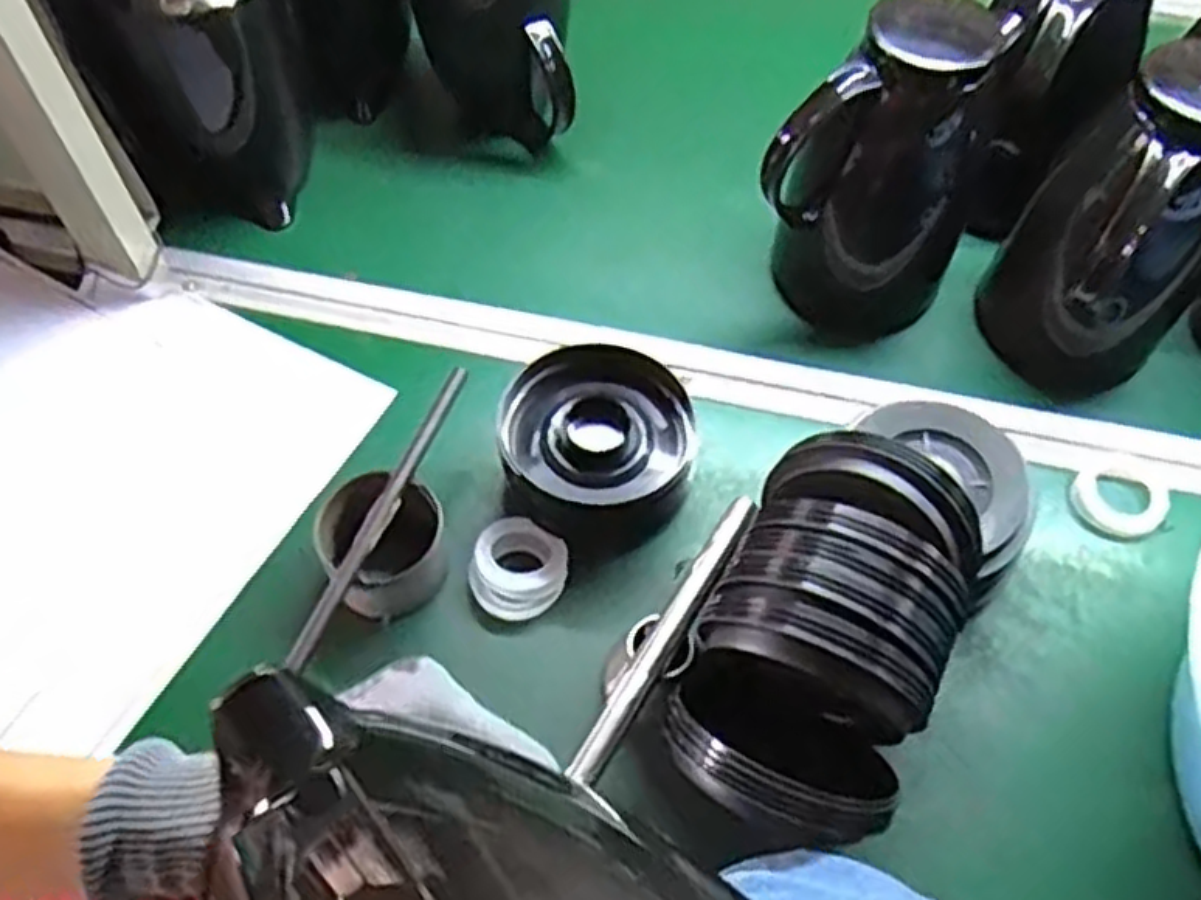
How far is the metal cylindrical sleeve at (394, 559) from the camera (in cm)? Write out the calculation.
Opposite edges: (380, 470), (380, 621)
Physical size ≈ 9.2 cm
Apparent size = 621 - 470 = 151 px
Focal length ≈ 970 px
Depth = focal length · physical size / apparent size = 970 · 9.2 / 151 = 59.1 cm
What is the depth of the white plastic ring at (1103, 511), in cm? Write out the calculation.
Opposite edges: (1069, 500), (1170, 500)
Physical size ≈ 6.7 cm
Apparent size = 1170 - 1069 = 101 px
Depth = focal length · physical size / apparent size = 970 · 6.7 / 101 = 64.3 cm
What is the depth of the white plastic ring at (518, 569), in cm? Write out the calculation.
Opposite edges: (517, 516), (517, 623)
Physical size ≈ 6.7 cm
Apparent size = 623 - 516 = 107 px
Depth = focal length · physical size / apparent size = 970 · 6.7 / 107 = 60.7 cm
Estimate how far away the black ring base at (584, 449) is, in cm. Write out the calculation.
Opposite edges: (597, 343), (597, 555)
Physical size ≈ 13.7 cm
Apparent size = 555 - 343 = 212 px
Depth = focal length · physical size / apparent size = 970 · 13.7 / 212 = 62.7 cm
